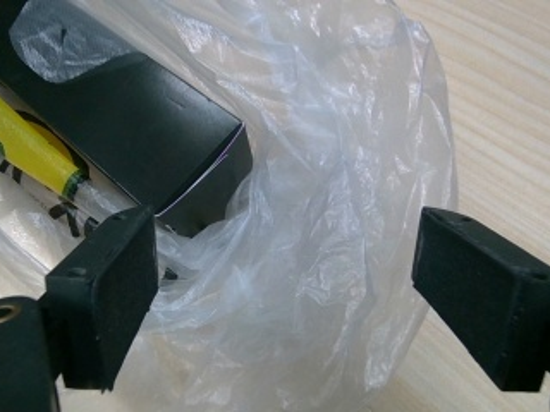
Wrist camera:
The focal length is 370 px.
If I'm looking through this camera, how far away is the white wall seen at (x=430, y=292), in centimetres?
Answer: I don't see the white wall anywhere in the frame.
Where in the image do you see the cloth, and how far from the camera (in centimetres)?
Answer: I can't see the cloth here.
